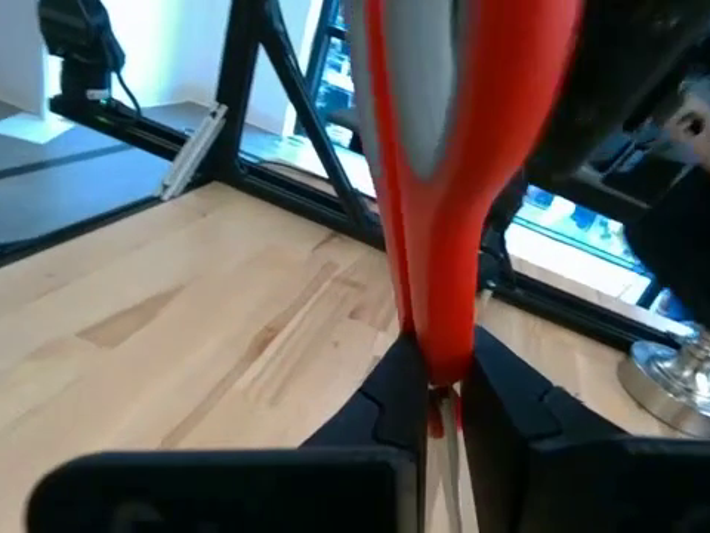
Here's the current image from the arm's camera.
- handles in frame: yes
